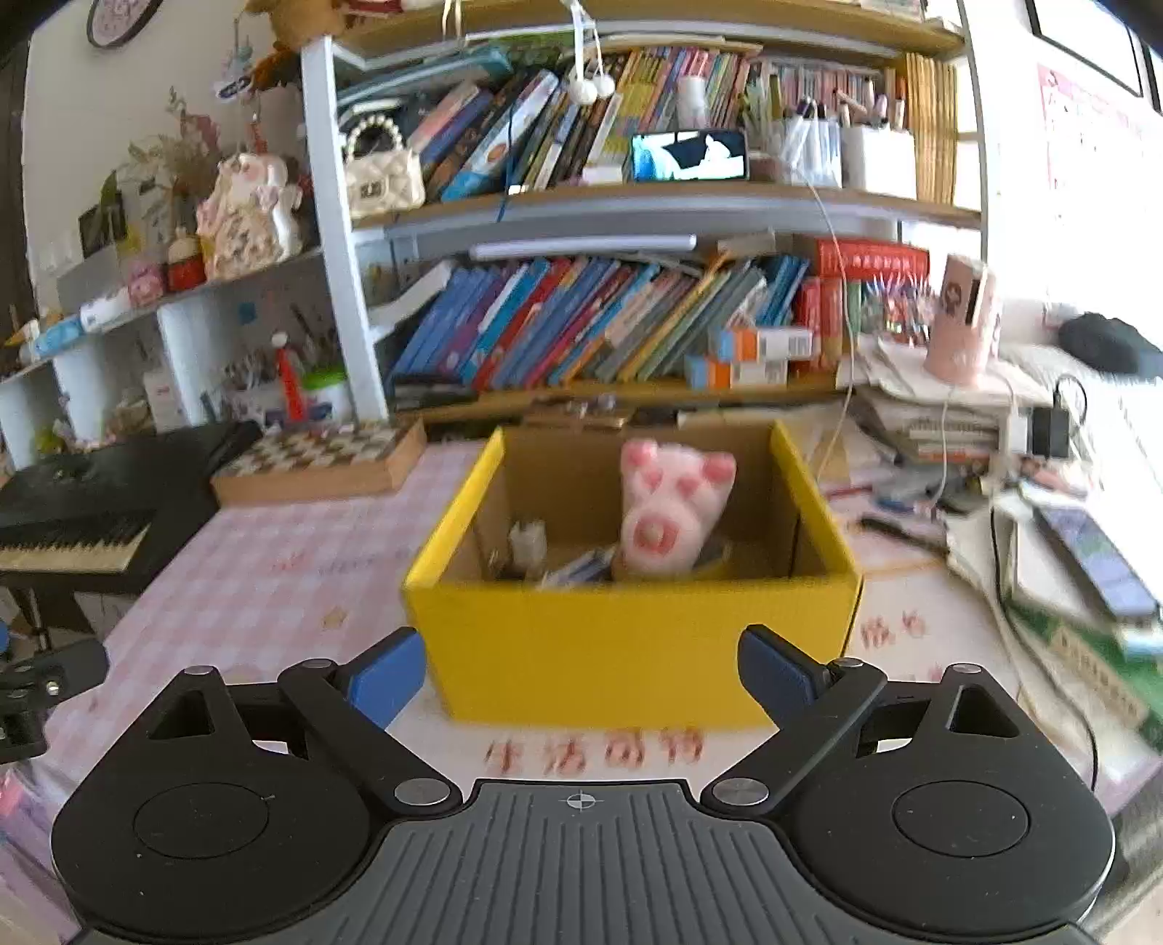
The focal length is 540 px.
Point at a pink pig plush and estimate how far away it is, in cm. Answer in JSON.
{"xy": [676, 490], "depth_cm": 36.5}
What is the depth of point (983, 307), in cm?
49.2
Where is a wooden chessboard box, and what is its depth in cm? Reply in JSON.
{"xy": [373, 457], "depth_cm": 60.2}
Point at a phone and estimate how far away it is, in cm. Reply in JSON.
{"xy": [668, 155], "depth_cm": 58.7}
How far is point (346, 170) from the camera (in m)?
0.565
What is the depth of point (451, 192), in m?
0.628
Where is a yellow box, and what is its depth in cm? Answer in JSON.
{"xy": [514, 654], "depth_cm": 27.4}
